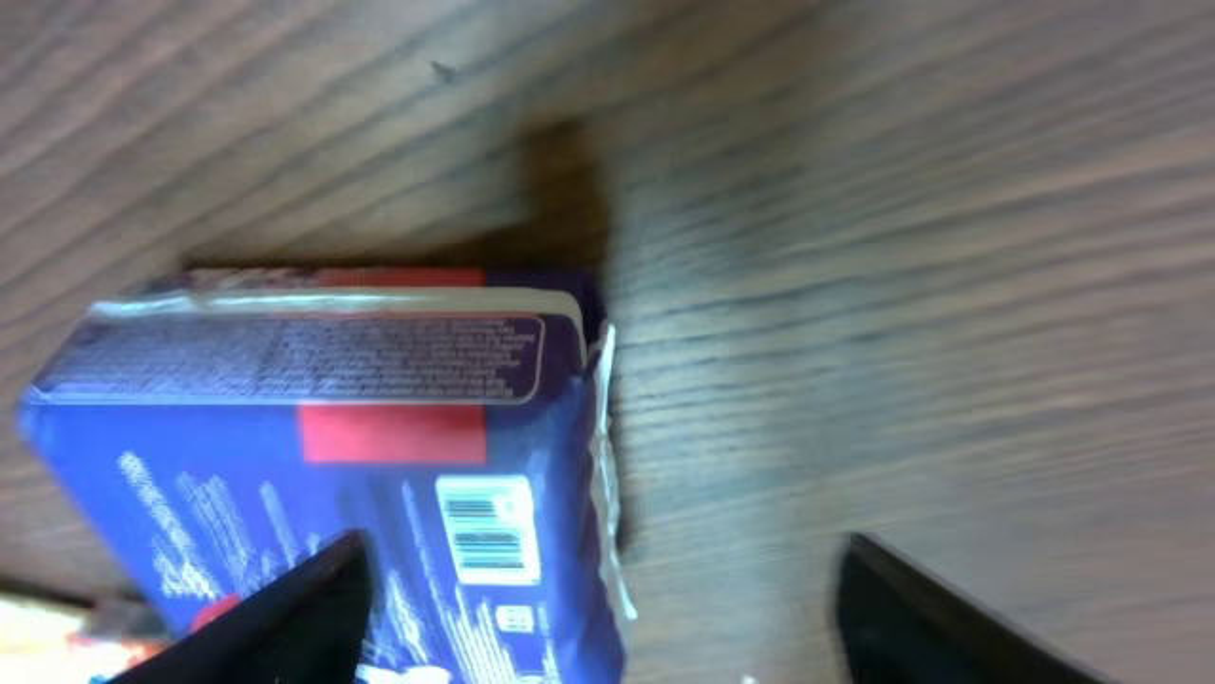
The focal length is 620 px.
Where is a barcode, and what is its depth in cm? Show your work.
Pixel: (483, 502)
Edges: (447, 535), (534, 525)
Apparent size = sqrt((534 - 447)**2 + (535 - 525)**2) = 88 px
Physical size ~ 1.8 cm
Distance from the camera = focal length * physical size / apparent size = 620 * 1.8 / 88 = 12.7 cm
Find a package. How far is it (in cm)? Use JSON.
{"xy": [272, 407], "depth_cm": 11.6}
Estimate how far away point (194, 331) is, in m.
0.133
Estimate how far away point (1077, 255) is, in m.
0.143
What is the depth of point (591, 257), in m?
0.155
